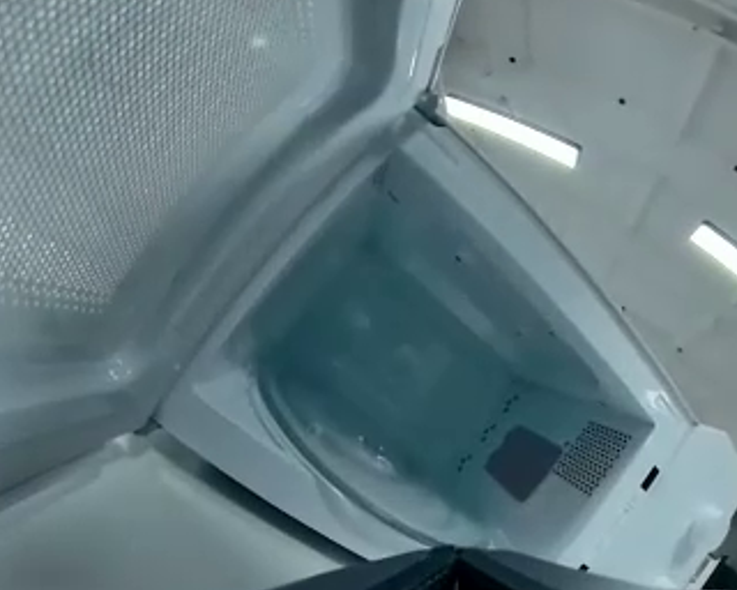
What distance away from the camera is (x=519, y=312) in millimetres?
316

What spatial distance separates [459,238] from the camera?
0.760ft

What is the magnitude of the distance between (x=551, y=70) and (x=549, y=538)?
343.9cm

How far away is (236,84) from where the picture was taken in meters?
0.100

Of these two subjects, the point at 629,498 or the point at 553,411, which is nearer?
the point at 629,498

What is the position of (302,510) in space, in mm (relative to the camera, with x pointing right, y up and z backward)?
(-43, -121, -178)

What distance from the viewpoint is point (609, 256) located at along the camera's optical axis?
3.463 metres

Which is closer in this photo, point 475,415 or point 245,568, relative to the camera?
point 245,568

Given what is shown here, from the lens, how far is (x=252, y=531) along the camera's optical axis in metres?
0.174

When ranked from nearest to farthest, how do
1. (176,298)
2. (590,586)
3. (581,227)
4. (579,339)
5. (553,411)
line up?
(590,586) → (176,298) → (579,339) → (553,411) → (581,227)

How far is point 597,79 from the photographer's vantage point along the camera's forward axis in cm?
227.6

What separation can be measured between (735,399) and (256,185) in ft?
17.849

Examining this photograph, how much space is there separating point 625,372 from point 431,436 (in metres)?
0.290

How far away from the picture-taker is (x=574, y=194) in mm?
3308

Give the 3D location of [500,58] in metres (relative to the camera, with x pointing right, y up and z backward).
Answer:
(1.057, 2.190, -2.825)

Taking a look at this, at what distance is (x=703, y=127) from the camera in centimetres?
178.2

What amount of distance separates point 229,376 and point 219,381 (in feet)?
0.065

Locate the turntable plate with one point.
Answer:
[353,448]
